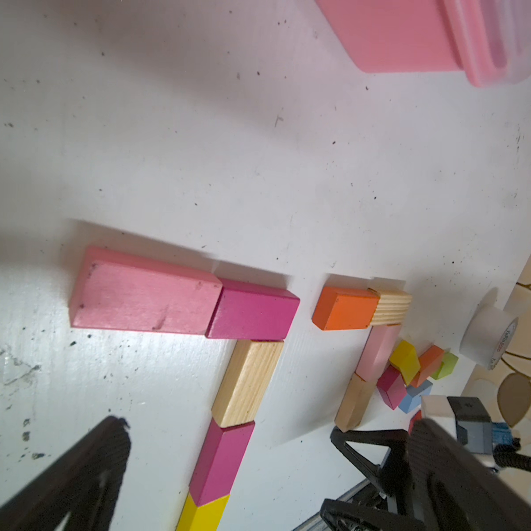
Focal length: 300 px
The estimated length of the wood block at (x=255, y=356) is 5.9 cm.
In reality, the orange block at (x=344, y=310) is 3.2 cm wide.
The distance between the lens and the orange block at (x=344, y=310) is 22.9 cm.
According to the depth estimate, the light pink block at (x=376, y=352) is 29.2 cm from the camera.
